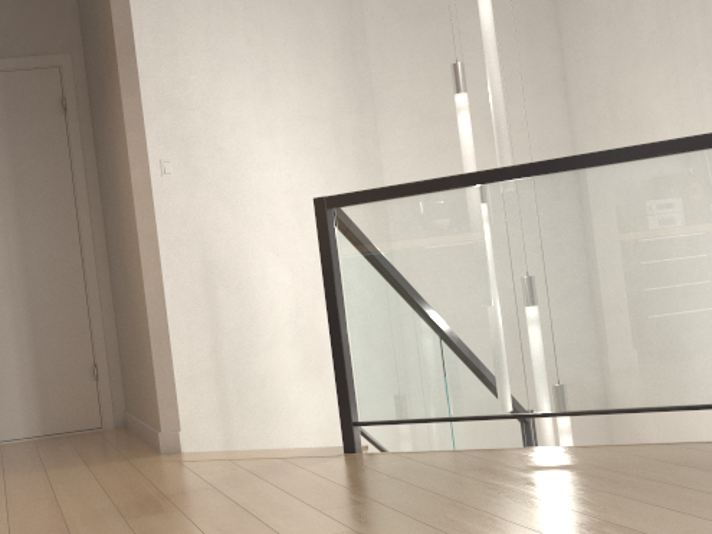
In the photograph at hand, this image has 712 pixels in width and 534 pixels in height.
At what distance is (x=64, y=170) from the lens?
23.2 feet

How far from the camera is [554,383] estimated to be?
4582 millimetres

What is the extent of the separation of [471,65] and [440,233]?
3223 millimetres

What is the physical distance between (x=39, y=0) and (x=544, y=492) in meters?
4.62

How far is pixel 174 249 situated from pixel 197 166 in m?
0.46

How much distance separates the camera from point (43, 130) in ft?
23.1

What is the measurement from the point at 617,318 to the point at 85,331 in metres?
3.53

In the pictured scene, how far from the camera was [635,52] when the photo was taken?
712 centimetres

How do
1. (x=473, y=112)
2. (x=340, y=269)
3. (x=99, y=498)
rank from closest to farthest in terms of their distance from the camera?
(x=99, y=498) → (x=340, y=269) → (x=473, y=112)

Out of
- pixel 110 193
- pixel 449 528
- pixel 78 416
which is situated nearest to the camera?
pixel 449 528

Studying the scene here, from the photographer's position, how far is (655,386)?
4.42 meters

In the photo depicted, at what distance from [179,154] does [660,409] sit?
2510 millimetres

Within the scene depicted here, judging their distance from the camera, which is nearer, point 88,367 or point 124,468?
point 124,468

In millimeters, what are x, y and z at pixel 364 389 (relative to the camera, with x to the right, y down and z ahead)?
(31, 471, 4942)

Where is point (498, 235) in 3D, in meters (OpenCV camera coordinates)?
(0.51, -0.11, 4.66)

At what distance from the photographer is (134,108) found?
5.62 meters

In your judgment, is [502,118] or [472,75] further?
[472,75]

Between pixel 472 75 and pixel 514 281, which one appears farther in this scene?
pixel 472 75

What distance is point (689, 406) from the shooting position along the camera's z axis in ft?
14.3

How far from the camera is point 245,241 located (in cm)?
621

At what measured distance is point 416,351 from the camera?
483 cm

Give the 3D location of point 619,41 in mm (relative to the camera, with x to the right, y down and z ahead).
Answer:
(1453, -1255, 7267)

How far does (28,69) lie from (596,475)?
440 centimetres
